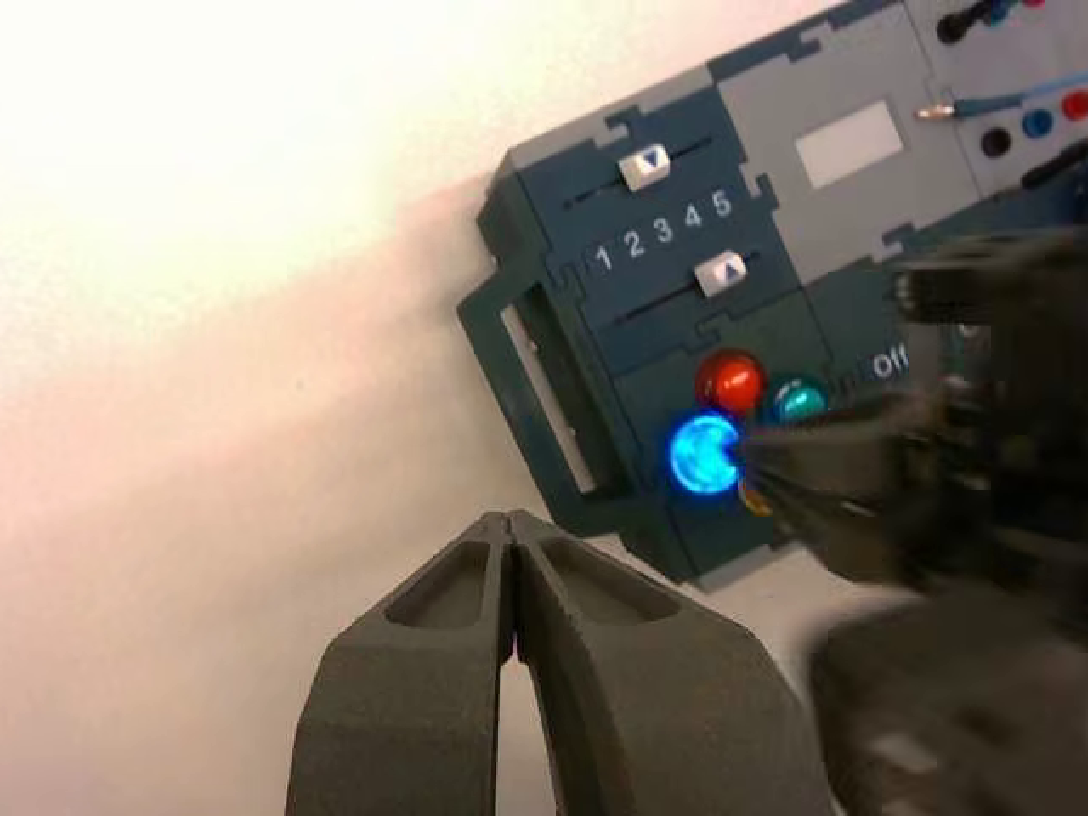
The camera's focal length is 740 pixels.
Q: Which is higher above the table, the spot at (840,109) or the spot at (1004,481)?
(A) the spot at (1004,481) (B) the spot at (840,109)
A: A
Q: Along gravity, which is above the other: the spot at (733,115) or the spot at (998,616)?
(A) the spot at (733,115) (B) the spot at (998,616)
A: B
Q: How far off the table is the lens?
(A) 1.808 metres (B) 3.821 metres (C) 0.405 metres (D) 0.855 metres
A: C
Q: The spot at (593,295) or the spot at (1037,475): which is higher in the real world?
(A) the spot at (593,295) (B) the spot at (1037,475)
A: B
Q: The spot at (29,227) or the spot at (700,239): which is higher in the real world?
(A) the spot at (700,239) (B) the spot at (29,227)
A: A
